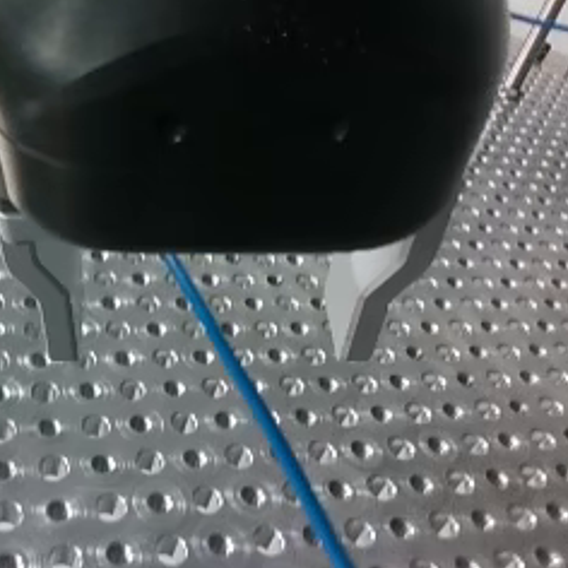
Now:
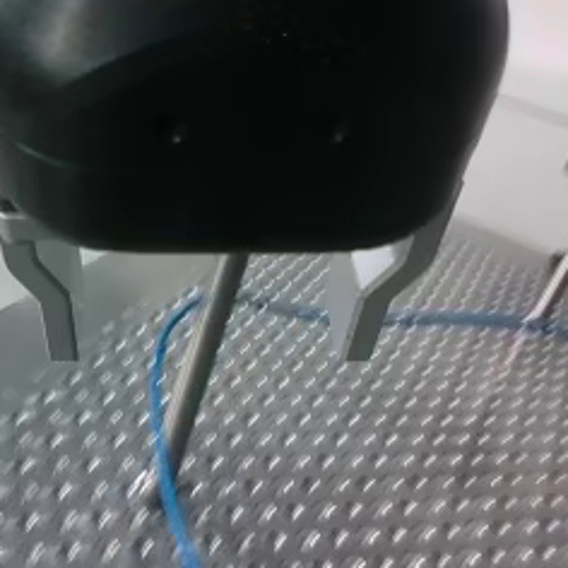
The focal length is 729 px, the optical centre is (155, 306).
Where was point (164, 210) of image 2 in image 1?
on the gripper
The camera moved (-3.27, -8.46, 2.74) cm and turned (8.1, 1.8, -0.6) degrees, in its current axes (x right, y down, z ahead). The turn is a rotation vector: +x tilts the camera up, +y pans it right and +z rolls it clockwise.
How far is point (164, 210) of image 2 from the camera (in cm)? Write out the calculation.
Match in image 1: it moves with the camera, so can't triangulate
Depth by eye ≈ 8.6 cm
